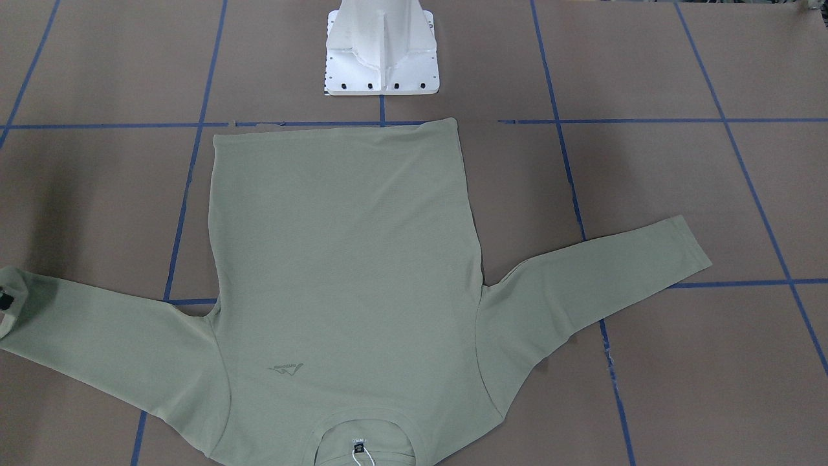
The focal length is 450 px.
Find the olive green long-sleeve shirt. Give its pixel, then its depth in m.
(354, 309), 0.814 m
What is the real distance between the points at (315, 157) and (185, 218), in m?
0.284
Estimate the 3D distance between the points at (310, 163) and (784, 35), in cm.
127.9
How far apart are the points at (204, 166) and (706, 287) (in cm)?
103.9
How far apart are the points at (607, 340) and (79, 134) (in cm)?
115.1
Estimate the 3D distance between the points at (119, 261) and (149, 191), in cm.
15.4
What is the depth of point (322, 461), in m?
0.708
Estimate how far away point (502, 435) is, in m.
0.742
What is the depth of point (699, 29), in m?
1.182
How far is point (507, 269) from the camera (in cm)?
86.0
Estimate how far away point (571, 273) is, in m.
0.865
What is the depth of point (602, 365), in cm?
79.5
